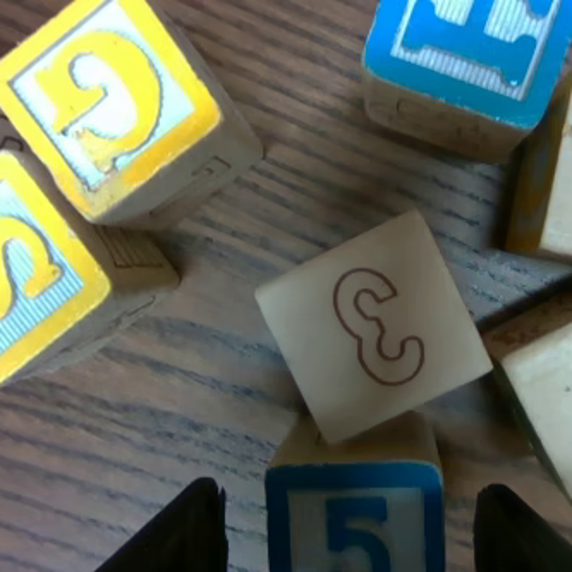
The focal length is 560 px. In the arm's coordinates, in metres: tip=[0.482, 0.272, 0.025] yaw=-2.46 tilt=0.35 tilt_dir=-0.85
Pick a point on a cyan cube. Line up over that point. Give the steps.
Cyan cube: pixel (462, 60)
Going straight down, the gripper lands at: (363, 511)
Gap right in the image ~ 0.016 m
Gap up in the image ~ 0.073 m
Image right, in the arm's axes = (cos(yaw), sin(yaw)) = (cos(-2.46), sin(-2.46)) = (-0.777, -0.630)
Image up, in the arm's axes = (-sin(yaw), cos(yaw)) = (0.630, -0.777)
Move = gap right * image right + gap up * image up = 0.016 * (-0.777, -0.630) + 0.073 * (0.630, -0.777) = (0.034, -0.067) m
New position = tip + move = (0.482, 0.272) + (0.034, -0.067) = (0.516, 0.205) m
Distance to move = sqrt(0.034**2 + (-0.067)**2) = 0.075 m
Lined up before the move (within 0.02 m)? 0.075 >= 0.02, so no
